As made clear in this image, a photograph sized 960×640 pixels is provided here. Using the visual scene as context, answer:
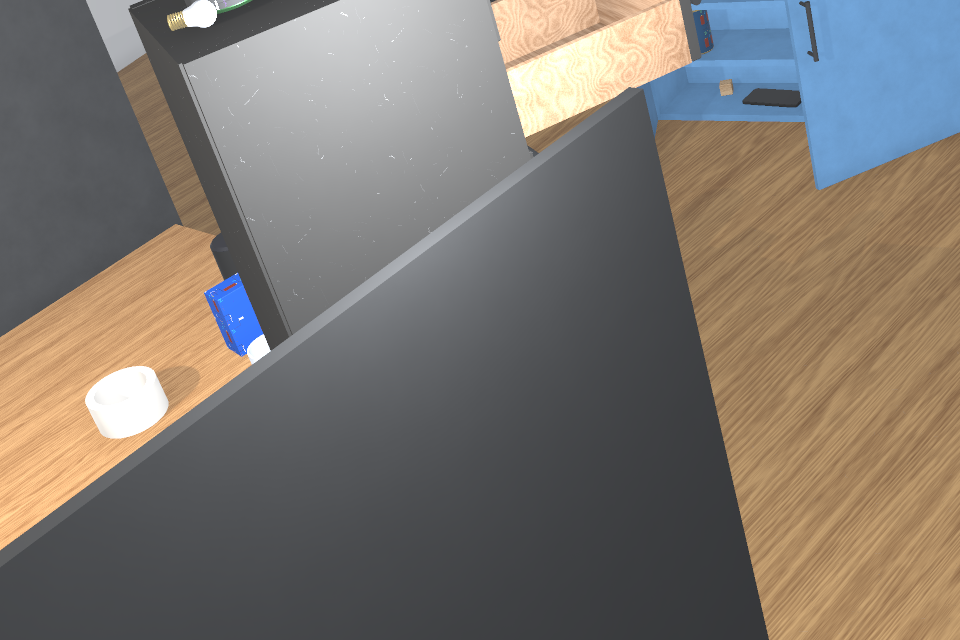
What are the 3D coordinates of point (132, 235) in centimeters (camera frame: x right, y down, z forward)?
(-59.1, -14.4, 246.6)

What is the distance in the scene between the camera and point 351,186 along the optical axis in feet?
4.886

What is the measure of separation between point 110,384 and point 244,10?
74.4 centimetres

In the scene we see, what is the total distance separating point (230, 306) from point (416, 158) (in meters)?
0.619

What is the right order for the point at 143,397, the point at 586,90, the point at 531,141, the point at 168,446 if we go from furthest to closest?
the point at 531,141 → the point at 143,397 → the point at 586,90 → the point at 168,446

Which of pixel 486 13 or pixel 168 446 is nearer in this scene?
pixel 168 446

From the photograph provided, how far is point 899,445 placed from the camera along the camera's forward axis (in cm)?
249.2

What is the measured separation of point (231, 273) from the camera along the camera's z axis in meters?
2.122

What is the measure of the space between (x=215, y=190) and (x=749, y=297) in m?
1.657

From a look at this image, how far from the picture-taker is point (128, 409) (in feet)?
6.406

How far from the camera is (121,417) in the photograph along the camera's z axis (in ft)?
6.417

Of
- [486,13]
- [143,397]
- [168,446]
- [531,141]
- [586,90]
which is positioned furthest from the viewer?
[531,141]

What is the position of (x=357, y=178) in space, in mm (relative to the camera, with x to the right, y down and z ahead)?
(-126, -145, 1488)

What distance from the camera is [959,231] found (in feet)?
9.817

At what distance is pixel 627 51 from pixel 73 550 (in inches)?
31.57

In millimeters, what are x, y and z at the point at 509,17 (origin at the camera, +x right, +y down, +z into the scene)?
(35, -363, 1740)

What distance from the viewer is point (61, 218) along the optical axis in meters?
2.366

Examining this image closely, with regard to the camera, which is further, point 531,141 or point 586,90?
point 531,141

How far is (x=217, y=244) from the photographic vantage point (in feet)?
6.942

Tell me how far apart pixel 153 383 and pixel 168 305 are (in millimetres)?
313

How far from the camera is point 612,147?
1533mm

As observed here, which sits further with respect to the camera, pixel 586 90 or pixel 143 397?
pixel 143 397

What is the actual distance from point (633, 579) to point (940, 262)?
1471 millimetres
